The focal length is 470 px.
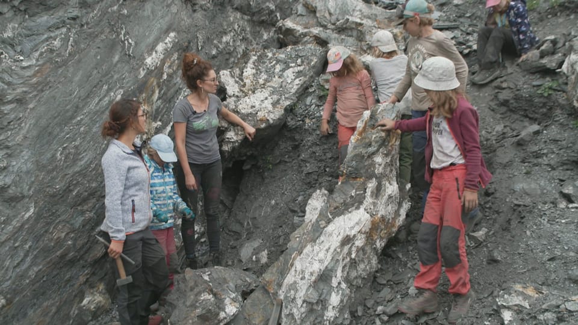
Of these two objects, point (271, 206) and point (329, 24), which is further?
point (329, 24)

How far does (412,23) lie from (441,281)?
260 cm

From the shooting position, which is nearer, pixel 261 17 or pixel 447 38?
pixel 447 38

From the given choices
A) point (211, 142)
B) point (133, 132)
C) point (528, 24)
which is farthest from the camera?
point (528, 24)

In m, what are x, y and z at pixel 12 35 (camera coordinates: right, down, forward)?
(-2.79, -1.29, 4.74)

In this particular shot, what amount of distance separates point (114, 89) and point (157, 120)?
0.67 metres

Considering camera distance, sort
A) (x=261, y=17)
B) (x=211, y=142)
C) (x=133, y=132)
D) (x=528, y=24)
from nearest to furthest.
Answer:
(x=133, y=132) → (x=211, y=142) → (x=528, y=24) → (x=261, y=17)

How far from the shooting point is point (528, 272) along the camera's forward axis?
423cm

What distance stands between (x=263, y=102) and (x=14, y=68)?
10.1ft

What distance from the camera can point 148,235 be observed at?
168 inches

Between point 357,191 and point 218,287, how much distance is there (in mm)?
1714

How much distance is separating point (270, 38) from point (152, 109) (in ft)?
9.93

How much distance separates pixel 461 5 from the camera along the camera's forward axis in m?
8.73

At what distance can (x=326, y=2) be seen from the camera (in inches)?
320

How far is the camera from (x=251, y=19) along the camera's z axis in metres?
7.58

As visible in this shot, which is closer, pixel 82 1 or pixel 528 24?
pixel 82 1

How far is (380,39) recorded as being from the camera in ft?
18.4

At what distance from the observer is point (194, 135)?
519 cm

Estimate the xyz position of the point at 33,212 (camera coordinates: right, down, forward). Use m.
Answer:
(-2.48, 0.48, 4.55)

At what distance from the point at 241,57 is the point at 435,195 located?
4176mm

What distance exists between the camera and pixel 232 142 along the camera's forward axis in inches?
251

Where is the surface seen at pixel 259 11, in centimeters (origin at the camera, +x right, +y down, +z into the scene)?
(-49, -247, 770)

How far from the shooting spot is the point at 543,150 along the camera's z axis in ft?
17.6
